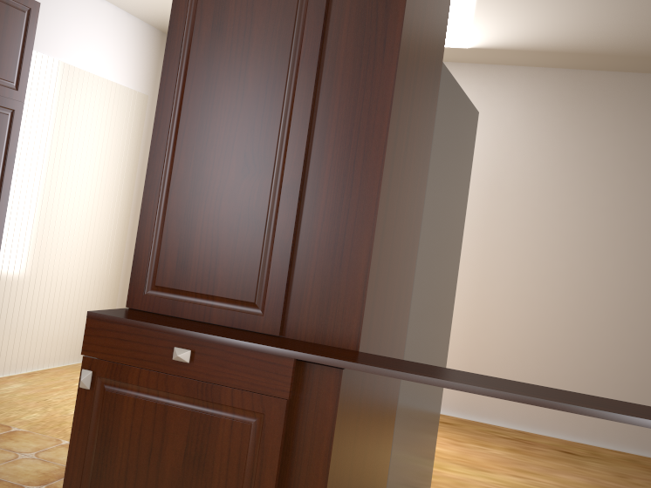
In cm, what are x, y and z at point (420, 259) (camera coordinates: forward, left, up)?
(270, -33, -5)

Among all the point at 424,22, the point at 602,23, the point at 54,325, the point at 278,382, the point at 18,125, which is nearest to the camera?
the point at 278,382

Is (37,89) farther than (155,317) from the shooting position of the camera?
Yes

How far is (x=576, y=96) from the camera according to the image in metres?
5.15

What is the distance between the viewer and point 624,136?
504 cm

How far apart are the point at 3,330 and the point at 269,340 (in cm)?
313

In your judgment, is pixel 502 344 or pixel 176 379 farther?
pixel 502 344

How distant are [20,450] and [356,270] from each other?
2.05m

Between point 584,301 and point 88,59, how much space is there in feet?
11.9

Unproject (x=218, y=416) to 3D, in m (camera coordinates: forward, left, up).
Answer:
(2.03, 0.28, -0.44)

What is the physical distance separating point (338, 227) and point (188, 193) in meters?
0.47

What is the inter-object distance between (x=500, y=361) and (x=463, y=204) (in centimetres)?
216

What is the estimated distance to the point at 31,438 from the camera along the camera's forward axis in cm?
358

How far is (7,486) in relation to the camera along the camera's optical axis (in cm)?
297

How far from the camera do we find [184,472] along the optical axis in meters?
2.06

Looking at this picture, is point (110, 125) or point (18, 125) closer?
point (18, 125)

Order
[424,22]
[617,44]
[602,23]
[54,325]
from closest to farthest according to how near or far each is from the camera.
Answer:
[424,22], [602,23], [617,44], [54,325]

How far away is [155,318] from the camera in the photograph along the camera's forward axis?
2205 millimetres

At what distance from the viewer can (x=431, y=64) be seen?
8.13 feet

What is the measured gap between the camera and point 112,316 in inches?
84.2

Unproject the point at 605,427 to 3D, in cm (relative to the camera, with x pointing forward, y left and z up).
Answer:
(504, -180, -118)

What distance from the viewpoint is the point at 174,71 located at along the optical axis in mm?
2305

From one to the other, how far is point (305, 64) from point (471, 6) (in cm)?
228
